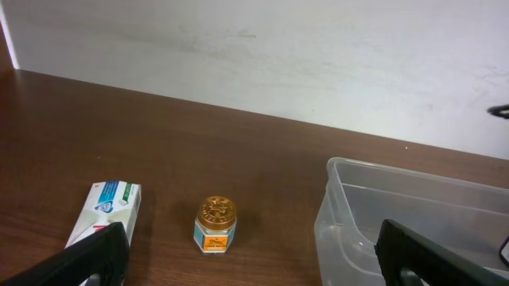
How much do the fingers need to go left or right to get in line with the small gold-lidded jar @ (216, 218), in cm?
Left: 3.8 centimeters.

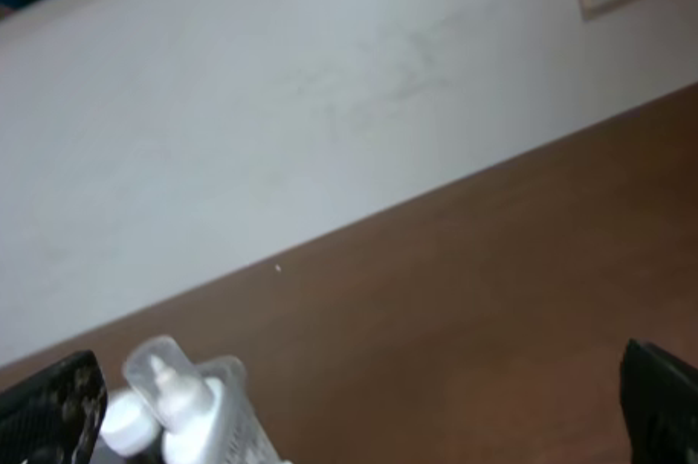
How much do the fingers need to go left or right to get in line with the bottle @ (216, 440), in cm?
Left: 7.0 centimeters.

